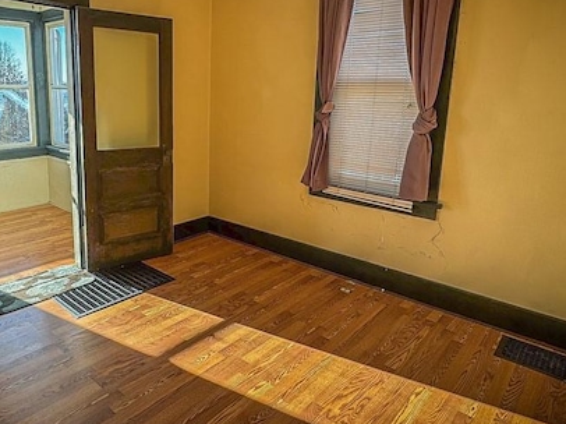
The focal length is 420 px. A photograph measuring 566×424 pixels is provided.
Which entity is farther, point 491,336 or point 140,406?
point 491,336

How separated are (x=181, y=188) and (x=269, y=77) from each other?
1391 mm

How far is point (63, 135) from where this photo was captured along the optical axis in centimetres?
474

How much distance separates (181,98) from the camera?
3882 millimetres

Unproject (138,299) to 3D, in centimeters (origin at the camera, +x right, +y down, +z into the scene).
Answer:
(-105, 62, 301)

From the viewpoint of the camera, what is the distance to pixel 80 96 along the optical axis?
2916mm

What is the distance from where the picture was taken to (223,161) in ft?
13.9

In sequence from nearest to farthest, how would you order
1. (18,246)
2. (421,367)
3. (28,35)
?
(421,367), (18,246), (28,35)

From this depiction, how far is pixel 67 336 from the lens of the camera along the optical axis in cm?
249

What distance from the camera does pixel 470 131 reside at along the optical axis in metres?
2.92

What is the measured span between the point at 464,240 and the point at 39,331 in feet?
9.29

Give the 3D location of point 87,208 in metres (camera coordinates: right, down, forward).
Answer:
(-1.55, -0.03, 3.17)

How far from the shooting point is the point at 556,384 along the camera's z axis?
2572 millimetres

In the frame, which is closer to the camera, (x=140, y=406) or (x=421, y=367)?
(x=140, y=406)

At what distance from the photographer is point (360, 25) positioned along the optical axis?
10.3ft

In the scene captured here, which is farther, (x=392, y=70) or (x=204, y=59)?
(x=204, y=59)

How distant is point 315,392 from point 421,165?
1636 millimetres

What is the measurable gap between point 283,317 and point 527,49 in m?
2.22

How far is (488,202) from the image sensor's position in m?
2.97

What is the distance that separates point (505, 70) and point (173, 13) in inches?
104

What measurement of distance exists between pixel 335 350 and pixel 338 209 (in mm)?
1258

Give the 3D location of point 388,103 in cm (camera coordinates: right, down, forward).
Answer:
(75, -80, 316)

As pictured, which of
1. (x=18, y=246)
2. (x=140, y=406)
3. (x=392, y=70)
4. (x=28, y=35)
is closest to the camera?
(x=140, y=406)
